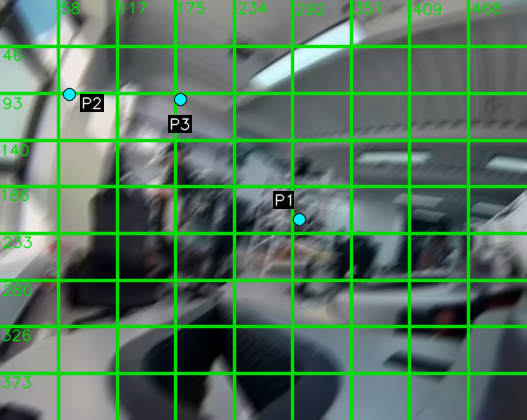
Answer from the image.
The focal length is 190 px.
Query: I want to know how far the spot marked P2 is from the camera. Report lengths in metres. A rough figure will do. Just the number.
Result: 0.9
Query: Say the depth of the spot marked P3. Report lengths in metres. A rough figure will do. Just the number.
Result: 2.4
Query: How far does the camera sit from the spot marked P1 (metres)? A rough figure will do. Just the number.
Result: 4.1
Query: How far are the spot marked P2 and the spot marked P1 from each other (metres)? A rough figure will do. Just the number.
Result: 4.1
